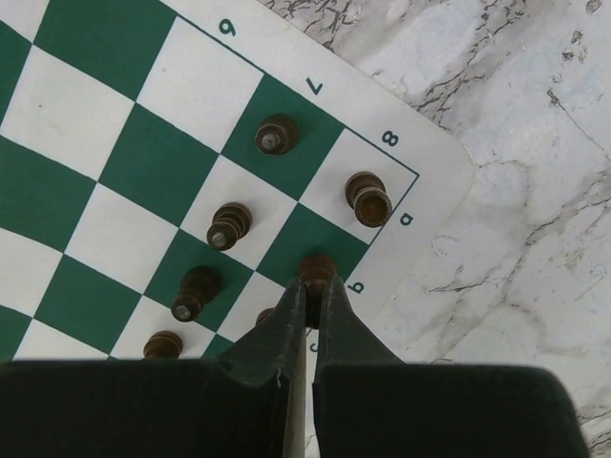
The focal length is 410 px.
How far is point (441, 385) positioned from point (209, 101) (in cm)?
15.4

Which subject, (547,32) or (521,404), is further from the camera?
(547,32)

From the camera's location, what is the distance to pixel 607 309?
18.8cm

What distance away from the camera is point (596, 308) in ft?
0.617

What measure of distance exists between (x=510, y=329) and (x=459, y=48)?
0.429 feet

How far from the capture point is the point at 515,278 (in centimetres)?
18.4

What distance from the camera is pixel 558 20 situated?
0.152 metres

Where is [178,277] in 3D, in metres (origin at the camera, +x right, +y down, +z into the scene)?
(-0.056, 0.021, 0.188)

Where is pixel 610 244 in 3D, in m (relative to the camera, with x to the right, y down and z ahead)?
(0.140, 0.007, 0.178)

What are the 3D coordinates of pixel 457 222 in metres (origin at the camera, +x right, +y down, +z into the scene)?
(0.067, -0.003, 0.177)

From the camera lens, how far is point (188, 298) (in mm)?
165

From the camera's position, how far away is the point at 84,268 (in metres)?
0.188

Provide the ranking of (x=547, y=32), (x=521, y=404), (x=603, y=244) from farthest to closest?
(x=603, y=244) → (x=547, y=32) → (x=521, y=404)

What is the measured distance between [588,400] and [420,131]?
170mm

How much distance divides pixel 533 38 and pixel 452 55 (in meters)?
0.032

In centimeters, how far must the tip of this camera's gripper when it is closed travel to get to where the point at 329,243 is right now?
3.5

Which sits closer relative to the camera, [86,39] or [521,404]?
[521,404]

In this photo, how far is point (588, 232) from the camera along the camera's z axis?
0.580 feet

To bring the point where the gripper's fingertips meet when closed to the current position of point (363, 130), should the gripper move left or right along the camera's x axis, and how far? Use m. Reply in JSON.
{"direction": "right", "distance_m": 0.019}

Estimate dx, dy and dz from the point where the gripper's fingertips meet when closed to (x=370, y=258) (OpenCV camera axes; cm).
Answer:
(2.5, -0.8, 3.4)

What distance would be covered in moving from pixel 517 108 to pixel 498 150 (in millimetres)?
18

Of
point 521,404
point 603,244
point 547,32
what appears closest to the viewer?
point 521,404

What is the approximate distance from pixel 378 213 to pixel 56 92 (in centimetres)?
13.1

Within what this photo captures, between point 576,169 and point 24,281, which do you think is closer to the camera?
point 576,169

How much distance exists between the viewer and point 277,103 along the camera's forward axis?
0.538 ft

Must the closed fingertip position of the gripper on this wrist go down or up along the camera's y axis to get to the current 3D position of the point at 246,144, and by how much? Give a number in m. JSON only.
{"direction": "up", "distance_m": 0.055}

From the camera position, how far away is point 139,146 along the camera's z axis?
17.1 centimetres
